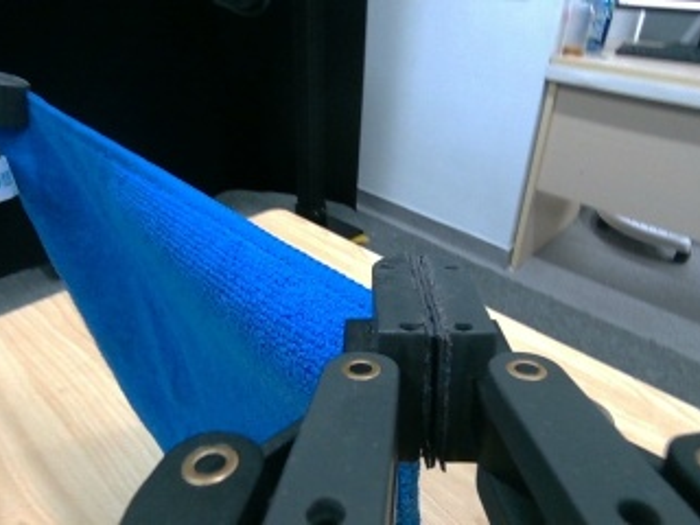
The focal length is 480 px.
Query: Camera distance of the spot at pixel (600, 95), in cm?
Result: It's about 130.8 cm away.
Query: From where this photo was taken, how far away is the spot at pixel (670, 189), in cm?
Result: 127.4 cm from the camera.
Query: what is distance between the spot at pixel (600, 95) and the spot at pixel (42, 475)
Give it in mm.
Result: Roughly 1474 mm.
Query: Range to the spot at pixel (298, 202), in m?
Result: It's about 1.897 m away.
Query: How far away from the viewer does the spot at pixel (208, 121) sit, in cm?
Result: The depth is 179.0 cm.
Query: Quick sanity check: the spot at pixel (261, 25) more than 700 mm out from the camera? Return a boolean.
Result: true
